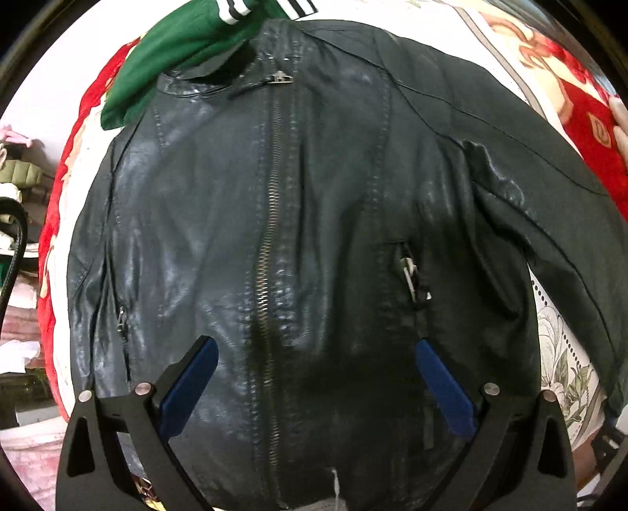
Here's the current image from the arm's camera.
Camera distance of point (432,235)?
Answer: About 0.177 m.
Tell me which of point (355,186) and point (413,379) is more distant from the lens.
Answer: Point (355,186).
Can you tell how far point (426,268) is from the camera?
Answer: About 0.176 m.
